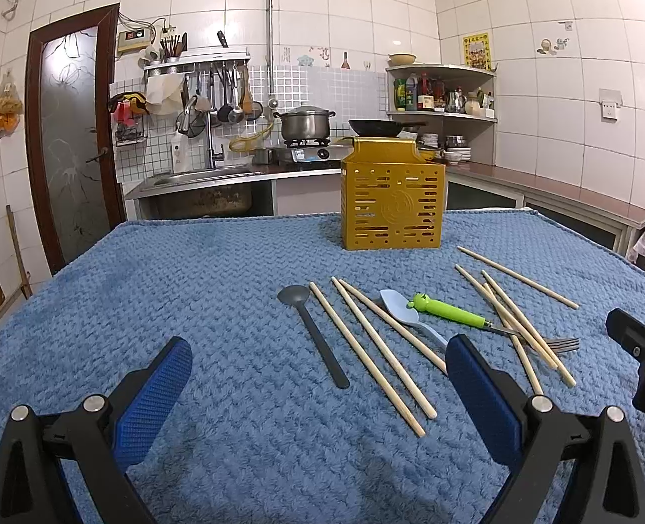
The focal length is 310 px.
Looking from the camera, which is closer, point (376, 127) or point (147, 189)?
point (147, 189)

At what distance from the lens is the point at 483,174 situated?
1274 mm

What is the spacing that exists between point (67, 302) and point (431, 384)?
0.430 meters

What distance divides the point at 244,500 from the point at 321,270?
0.980ft

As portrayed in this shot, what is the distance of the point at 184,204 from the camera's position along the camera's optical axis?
47.35 inches

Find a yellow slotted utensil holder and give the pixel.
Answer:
[392,200]

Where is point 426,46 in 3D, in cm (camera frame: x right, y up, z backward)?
(80.3, 163.5, -183.8)

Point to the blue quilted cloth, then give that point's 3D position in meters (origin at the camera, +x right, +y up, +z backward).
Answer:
[167, 285], at (-0.198, -0.031, -0.361)

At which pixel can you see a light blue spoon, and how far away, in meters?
[400,313], 0.294 meters

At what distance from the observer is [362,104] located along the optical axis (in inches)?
72.80

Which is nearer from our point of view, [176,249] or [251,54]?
[176,249]

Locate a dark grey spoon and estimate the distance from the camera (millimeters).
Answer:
[312, 330], 282 millimeters

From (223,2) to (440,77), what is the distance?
150.4 centimetres

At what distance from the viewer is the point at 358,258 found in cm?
43.6

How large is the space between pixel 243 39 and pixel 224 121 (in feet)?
1.806

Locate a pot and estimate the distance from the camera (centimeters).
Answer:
(305, 123), 138.0 centimeters

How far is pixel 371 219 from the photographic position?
0.446 metres

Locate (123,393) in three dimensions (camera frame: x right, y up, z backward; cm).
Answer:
(-5.6, -3.7, -6.8)

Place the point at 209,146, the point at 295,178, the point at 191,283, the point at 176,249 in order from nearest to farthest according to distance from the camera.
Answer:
the point at 191,283 < the point at 176,249 < the point at 295,178 < the point at 209,146

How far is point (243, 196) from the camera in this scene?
130.9 centimetres

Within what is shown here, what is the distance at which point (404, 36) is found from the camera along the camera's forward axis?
1.751m

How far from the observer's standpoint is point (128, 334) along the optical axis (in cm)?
26.3

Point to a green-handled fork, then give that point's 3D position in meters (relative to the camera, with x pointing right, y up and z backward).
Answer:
[467,318], at (0.142, -0.056, -0.275)
